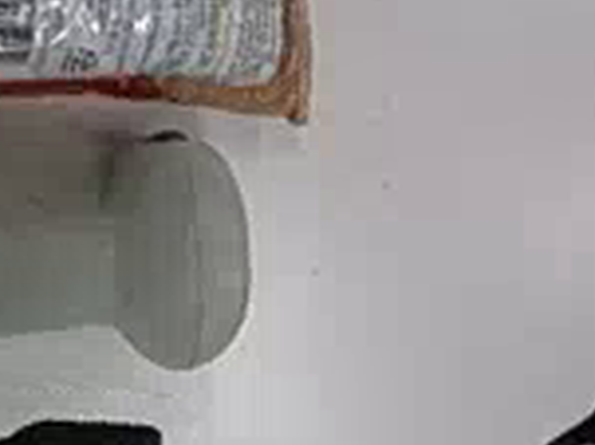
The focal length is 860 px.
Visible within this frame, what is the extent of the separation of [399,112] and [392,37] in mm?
35

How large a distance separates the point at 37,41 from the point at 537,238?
0.325 m

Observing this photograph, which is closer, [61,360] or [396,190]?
[61,360]

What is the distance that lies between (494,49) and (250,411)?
0.741 ft

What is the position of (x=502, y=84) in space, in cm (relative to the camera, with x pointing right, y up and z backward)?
(11.1, 7.5, -45.1)

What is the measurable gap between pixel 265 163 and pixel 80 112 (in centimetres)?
7.9

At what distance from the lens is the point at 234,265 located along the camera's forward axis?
0.796 ft

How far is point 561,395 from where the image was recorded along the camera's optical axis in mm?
508

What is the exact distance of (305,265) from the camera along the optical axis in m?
0.363

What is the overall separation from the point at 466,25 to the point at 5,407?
27.2 cm

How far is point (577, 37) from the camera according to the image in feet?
1.641

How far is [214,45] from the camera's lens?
0.897ft

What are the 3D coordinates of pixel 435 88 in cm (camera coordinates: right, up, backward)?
(6.8, 6.6, -41.3)

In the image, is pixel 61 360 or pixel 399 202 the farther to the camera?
pixel 399 202

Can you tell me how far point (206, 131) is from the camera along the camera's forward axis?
0.327 m

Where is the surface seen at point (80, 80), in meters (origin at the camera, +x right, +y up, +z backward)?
(-0.060, 0.041, -0.258)

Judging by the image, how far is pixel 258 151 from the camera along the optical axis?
13.48 inches

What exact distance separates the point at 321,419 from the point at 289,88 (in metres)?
0.146

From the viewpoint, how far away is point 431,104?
411mm

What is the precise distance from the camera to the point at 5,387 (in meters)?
0.285
